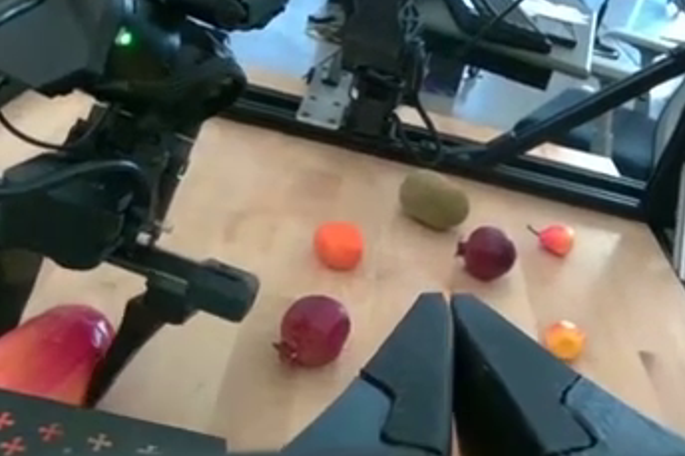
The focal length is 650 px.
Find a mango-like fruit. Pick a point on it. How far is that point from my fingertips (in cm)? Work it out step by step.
Where the fingertips would meet: pixel (443, 316), depth ≈ 11.0 cm
Mango-like fruit: pixel (433, 200), depth ≈ 63.7 cm
Ahead = object depth - fingertip depth = 63.7 - 11.0 = 52.7 cm
Right of the fingertips ≈ 3.9 cm
Down from the fingertips ≈ -2.3 cm
Straight-line distance = sqrt(ahead^2 + right^2 + down^2) = sqrt(52.7^2 + 3.9^2 + (-2.3)^2) = 52.9 cm
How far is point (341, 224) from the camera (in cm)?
56.0
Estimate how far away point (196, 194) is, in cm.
59.6
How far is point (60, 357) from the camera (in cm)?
32.8
